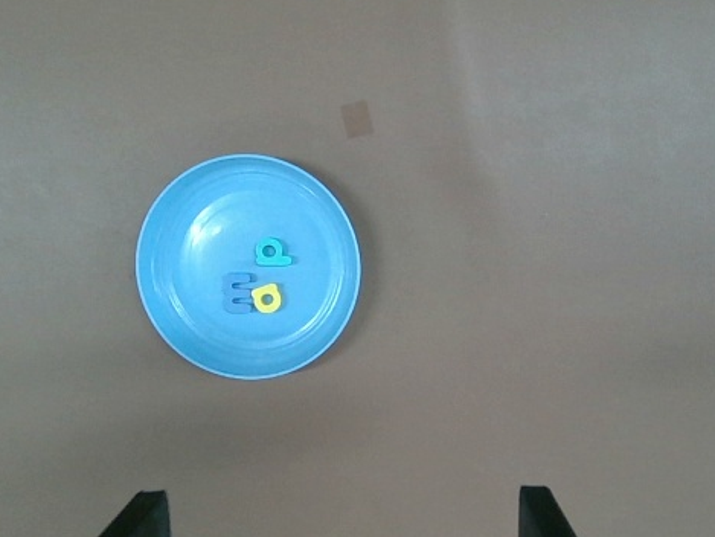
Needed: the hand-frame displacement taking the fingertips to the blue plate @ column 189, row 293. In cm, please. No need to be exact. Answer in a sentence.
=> To bring the fingertips to the blue plate @ column 189, row 293, the gripper must move 17 centimeters left, 1 centimeter up and 38 centimeters forward.
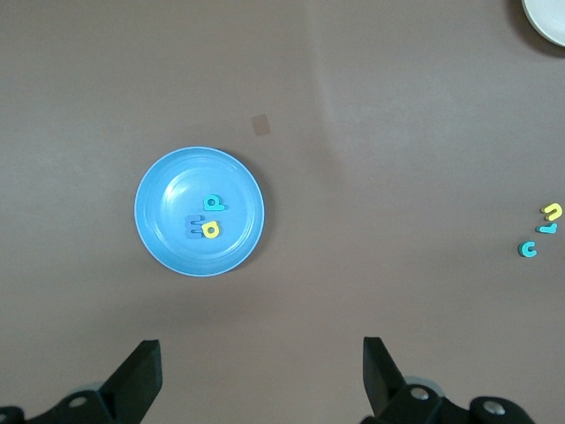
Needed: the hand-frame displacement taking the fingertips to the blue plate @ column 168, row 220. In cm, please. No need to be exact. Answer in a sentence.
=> To bring the fingertips to the blue plate, the gripper must move 17 centimeters left, 2 centimeters up and 38 centimeters forward.
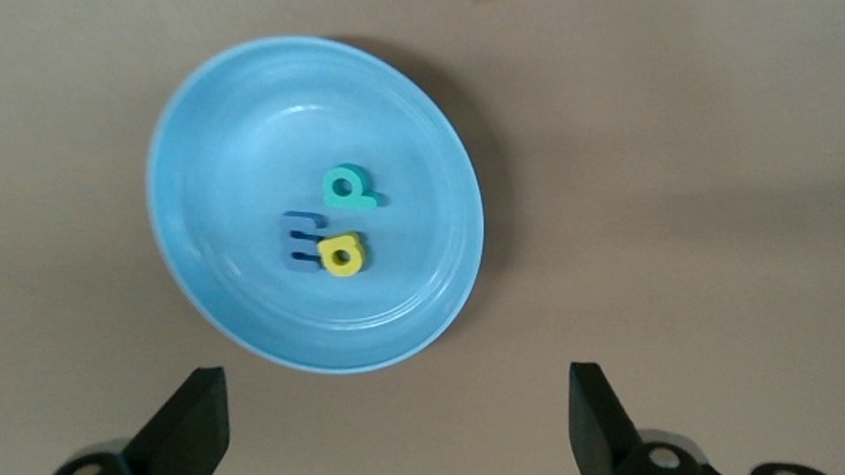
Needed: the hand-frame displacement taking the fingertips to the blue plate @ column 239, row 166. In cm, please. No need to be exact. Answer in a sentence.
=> To bring the fingertips to the blue plate @ column 239, row 166, the gripper must move 11 centimeters left, 4 centimeters up and 18 centimeters forward.
